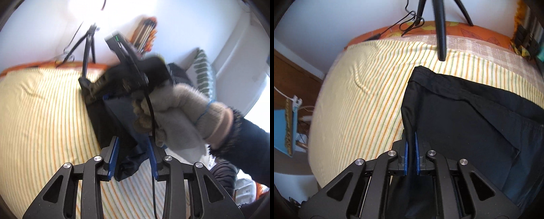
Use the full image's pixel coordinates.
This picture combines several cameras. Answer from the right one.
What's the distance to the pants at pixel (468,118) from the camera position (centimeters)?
12.5 centimeters
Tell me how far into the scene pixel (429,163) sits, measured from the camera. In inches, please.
2.7 inches
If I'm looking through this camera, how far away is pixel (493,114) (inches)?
4.3 inches
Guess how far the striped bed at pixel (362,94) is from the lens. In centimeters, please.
21.6 centimeters
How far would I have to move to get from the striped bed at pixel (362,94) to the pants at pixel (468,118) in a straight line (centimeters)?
21.1 centimeters
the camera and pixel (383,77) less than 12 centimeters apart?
No
